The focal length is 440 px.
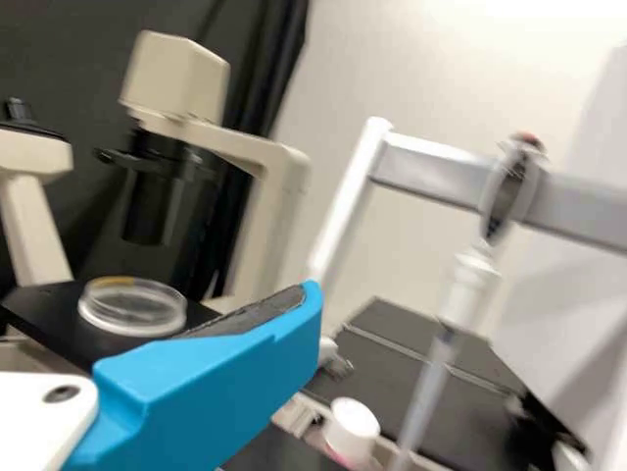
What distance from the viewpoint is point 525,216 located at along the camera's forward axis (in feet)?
1.159

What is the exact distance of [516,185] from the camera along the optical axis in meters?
0.347

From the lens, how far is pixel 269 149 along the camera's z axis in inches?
14.68

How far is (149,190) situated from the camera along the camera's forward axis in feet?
1.410

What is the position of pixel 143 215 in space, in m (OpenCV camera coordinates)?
(-0.166, -0.019, 0.434)

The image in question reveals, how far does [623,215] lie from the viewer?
0.327 metres

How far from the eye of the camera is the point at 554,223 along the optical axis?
0.346 m

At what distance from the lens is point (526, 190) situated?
344mm

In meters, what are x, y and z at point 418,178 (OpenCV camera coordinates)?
(0.096, -0.052, 0.404)

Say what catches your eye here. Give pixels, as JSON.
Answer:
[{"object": "dish", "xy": [132, 307]}]

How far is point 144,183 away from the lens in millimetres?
429

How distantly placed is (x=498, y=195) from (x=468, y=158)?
44 millimetres
